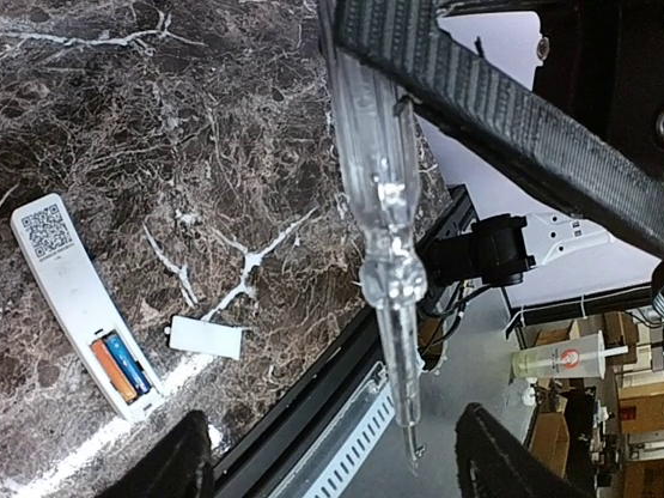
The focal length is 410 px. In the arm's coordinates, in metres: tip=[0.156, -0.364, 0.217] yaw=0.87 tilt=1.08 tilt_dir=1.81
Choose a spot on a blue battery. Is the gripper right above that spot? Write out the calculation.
Blue battery: pixel (116, 348)
Spot straight below the gripper: (335, 430)
Offset right in the image ~ 0.006 m, after correcting for the viewing angle (in raw pixels, the point is left of the landing spot)
Offset up in the image ~ 0.022 m
Image right, in the arm's axes = (cos(yaw), sin(yaw)) = (cos(0.87), sin(0.87)) = (0.645, 0.764)
Image up, in the arm's axes = (-sin(yaw), cos(yaw)) = (-0.764, 0.645)
Move = offset right * image right + offset up * image up = 0.006 * (0.645, 0.764) + 0.022 * (-0.764, 0.645) = (-0.013, 0.019) m
Target = tip + move = (0.156, -0.364) + (-0.013, 0.019) = (0.143, -0.345) m
Length of the move = sqrt((-0.013)**2 + 0.019**2) = 0.023 m
Lined up (within 0.02 m)? 0.023 >= 0.02, so no
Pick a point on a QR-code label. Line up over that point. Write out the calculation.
QR-code label: pixel (44, 228)
Spot straight below the gripper: (335, 430)
Offset right in the image ~ -0.052 m
Offset up in the image ~ 0.086 m
Image right, in the arm's axes = (cos(yaw), sin(yaw)) = (cos(0.87), sin(0.87)) = (0.645, 0.764)
Image up, in the arm's axes = (-sin(yaw), cos(yaw)) = (-0.764, 0.645)
Move = offset right * image right + offset up * image up = -0.052 * (0.645, 0.764) + 0.086 * (-0.764, 0.645) = (-0.099, 0.016) m
Target = tip + move = (0.156, -0.364) + (-0.099, 0.016) = (0.057, -0.348) m
Length of the move = sqrt((-0.099)**2 + 0.016**2) = 0.100 m
Lined up before moving (within 0.02 m)? 0.100 >= 0.02, so no
